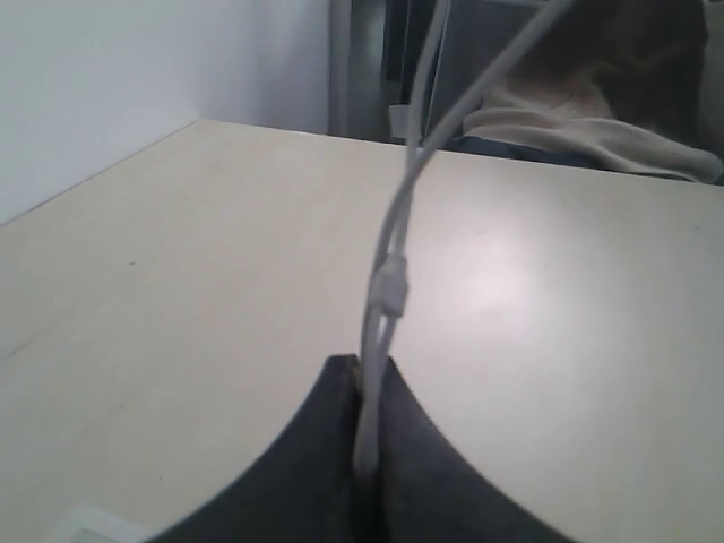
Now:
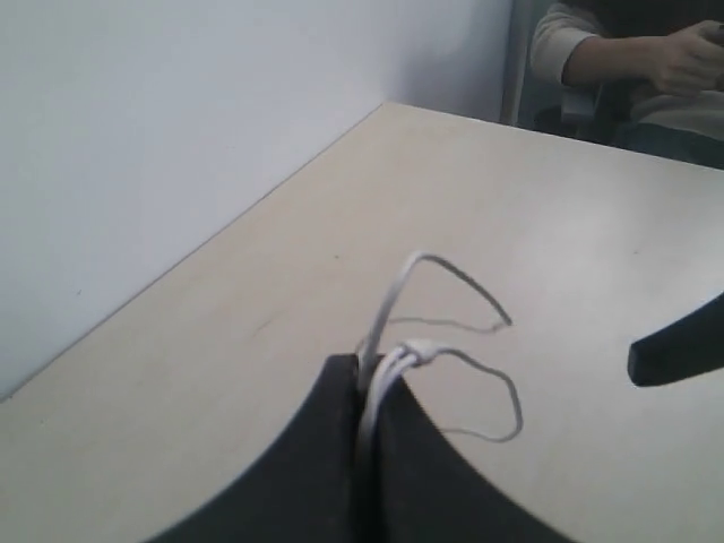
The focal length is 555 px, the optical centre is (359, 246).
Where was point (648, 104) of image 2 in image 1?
[469, 126]
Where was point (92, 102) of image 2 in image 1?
out of view
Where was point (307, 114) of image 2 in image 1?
[92, 110]
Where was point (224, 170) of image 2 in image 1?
out of view
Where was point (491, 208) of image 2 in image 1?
[328, 205]
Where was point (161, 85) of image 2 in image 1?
out of view
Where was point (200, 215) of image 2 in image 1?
out of view
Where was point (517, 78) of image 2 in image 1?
[342, 127]
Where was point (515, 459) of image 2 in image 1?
hidden
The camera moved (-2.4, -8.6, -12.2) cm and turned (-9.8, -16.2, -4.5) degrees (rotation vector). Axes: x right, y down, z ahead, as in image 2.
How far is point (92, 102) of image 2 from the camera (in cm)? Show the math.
Same point in image 1: out of view, so can't triangulate
Estimated depth: about 46.1 cm
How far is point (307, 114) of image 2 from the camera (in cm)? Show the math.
Same point in image 1: (92, 110)
Lens distortion: small
Without the rotation = (92, 110) rotated by (9.8, 16.2, 4.5) degrees = (271, 6)
Shift in y = 6 - 114 = -108 px
Pixels from centre = 6 - 246 = -240 px
Depth = (focal length * move down - pixels from centre * move ahead) / shift = (555 * (-8.6) - (-240) * (-12.2)) / (-108) = (-4773 - 2928) / (-108) = -7701 / (-108) = 71.3 cm
